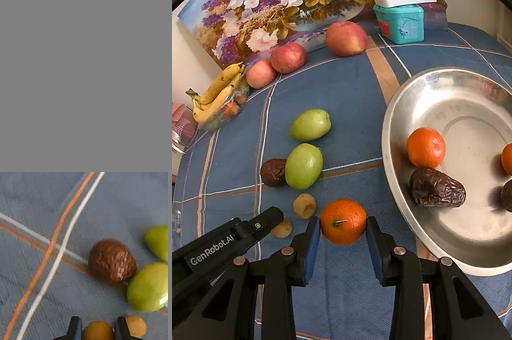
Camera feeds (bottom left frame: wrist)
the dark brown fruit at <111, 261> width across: 0.036 m
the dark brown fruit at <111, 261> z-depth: 0.143 m
